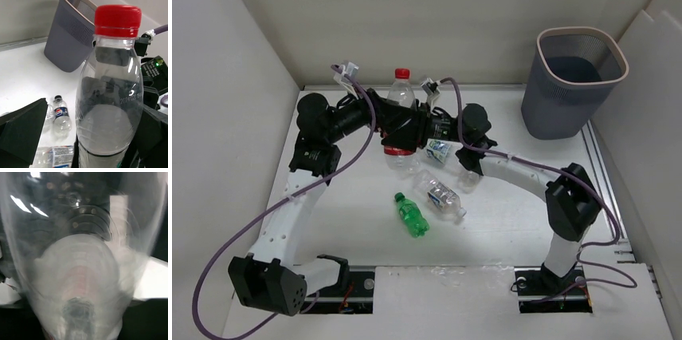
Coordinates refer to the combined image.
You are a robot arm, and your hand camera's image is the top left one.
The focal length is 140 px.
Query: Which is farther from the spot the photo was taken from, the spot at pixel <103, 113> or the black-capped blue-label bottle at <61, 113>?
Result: black-capped blue-label bottle at <61, 113>
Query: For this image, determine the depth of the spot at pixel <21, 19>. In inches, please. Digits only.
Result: 25.2
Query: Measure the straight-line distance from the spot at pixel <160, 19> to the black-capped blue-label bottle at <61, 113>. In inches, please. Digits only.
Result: 27.6
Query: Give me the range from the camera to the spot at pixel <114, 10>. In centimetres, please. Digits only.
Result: 8.0
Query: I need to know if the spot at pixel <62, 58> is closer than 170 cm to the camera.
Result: Yes
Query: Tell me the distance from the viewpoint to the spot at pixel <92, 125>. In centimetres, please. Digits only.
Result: 9.5
